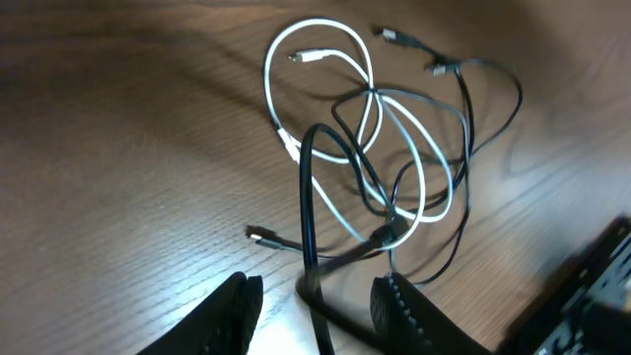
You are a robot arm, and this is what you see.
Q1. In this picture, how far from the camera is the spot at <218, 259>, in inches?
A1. 8.5in

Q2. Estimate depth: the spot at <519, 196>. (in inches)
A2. 14.0in

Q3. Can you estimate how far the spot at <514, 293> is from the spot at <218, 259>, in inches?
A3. 12.9in

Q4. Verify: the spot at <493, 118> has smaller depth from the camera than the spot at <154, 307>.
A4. nope

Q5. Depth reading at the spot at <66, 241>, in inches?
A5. 7.0in

